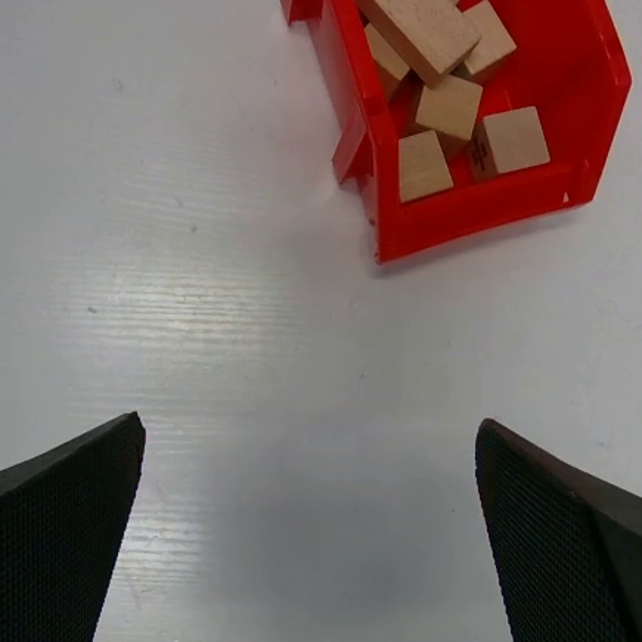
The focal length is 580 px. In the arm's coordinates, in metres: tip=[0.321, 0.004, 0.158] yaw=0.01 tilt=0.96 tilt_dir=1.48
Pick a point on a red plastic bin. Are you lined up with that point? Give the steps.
Red plastic bin: at (568, 70)
Where the gripper would land if lowered vertically: (278, 413)
Offset right in the image ≈ 0.133 m
Offset up in the image ≈ 0.164 m
Image right, in the arm's axes = (cos(yaw), sin(yaw)) = (cos(0.01), sin(0.01)) = (1.000, 0.010)
Image up, in the arm's axes = (-sin(yaw), cos(yaw)) = (-0.010, 1.000)
Move = offset right × image right + offset up × image up = 0.133 × (1.000, 0.010) + 0.164 × (-0.010, 1.000) = (0.131, 0.165) m
Goal = tip + move = (0.321, 0.004) + (0.131, 0.165) = (0.452, 0.169) m
Distance to move = √(0.131² + 0.165²) = 0.211 m
Lined up (within 0.02 m)? 0.211 ≥ 0.02, so no
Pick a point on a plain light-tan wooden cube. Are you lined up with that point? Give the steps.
Plain light-tan wooden cube: at (424, 168)
Where the gripper would land if lowered vertically: (278, 413)
Offset right in the image ≈ 0.067 m
Offset up in the image ≈ 0.119 m
Image right, in the arm's axes = (cos(yaw), sin(yaw)) = (cos(0.01), sin(0.01)) = (1.000, 0.010)
Image up, in the arm's axes = (-sin(yaw), cos(yaw)) = (-0.010, 1.000)
Move = offset right × image right + offset up × image up = 0.067 × (1.000, 0.010) + 0.119 × (-0.010, 1.000) = (0.066, 0.120) m
Goal = tip + move = (0.321, 0.004) + (0.066, 0.120) = (0.387, 0.124) m
Distance to move = √(0.066² + 0.120²) = 0.137 m
Lined up (within 0.02 m)? 0.137 ≥ 0.02, so no
